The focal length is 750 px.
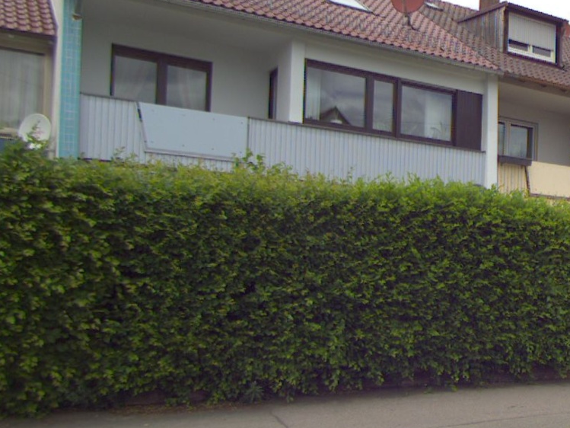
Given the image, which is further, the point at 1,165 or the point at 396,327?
the point at 396,327

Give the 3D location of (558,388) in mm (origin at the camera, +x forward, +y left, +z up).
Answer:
(9047, -3470, -2152)

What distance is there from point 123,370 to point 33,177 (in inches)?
89.2

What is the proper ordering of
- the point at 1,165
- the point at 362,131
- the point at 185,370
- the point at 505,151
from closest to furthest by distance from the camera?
the point at 1,165 < the point at 185,370 < the point at 362,131 < the point at 505,151

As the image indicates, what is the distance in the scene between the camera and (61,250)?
28.9 feet

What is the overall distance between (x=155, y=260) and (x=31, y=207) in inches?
52.7

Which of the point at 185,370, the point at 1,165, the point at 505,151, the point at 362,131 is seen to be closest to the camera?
the point at 1,165

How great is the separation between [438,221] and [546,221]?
1.75 meters

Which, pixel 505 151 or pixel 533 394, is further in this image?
pixel 505 151

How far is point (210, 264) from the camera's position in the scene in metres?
9.13

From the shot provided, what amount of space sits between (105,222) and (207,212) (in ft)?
3.55

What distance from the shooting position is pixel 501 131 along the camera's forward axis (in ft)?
65.2

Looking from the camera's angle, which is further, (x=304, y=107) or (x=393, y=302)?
(x=304, y=107)

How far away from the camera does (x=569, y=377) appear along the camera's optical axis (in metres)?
9.95

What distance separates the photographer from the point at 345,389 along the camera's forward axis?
9474 millimetres

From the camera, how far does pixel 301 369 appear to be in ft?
31.8

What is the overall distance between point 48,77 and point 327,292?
26.6 feet

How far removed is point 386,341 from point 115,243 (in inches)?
142

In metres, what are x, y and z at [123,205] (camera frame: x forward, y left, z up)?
(9.08, 1.73, 0.07)

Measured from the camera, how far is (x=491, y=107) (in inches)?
692

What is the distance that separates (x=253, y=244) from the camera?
30.6 feet

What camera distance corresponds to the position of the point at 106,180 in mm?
9019

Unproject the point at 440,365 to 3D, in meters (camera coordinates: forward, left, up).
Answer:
(10.19, -2.13, -2.02)
